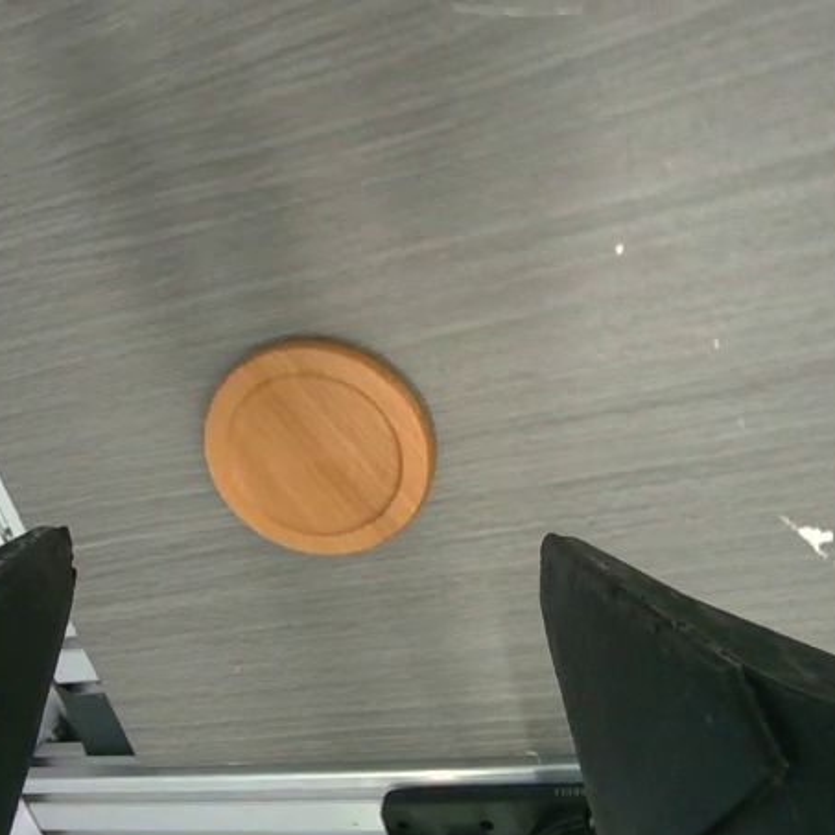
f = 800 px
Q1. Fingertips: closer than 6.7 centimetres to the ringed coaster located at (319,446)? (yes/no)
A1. No

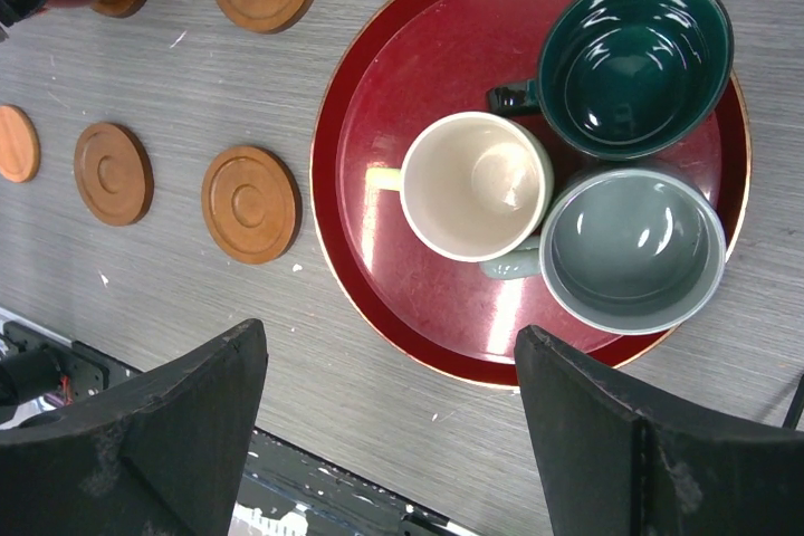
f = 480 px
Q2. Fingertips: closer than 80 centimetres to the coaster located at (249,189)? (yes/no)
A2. Yes

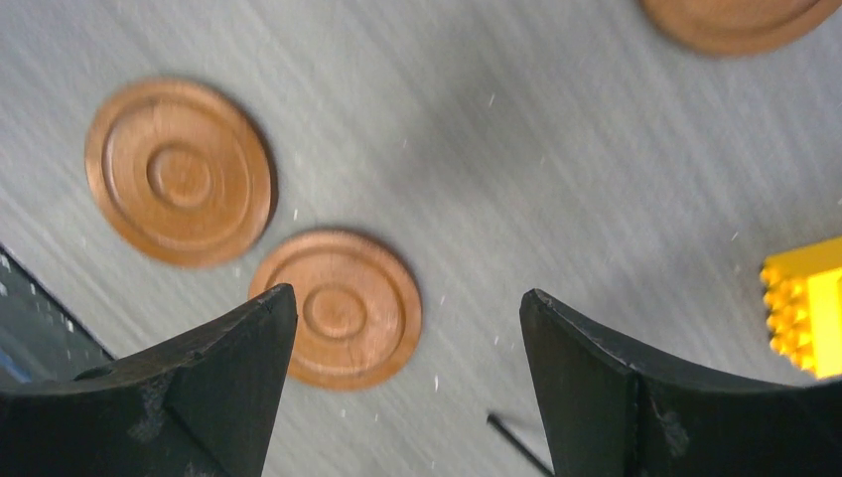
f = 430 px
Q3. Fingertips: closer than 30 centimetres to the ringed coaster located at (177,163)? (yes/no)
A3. Yes

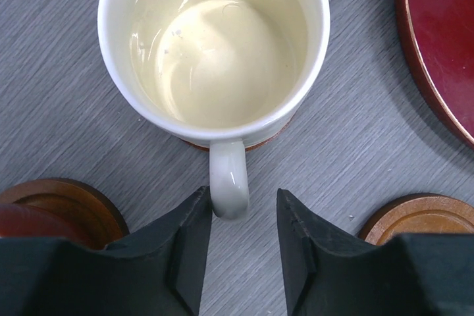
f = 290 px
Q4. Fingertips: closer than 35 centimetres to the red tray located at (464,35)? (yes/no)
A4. Yes

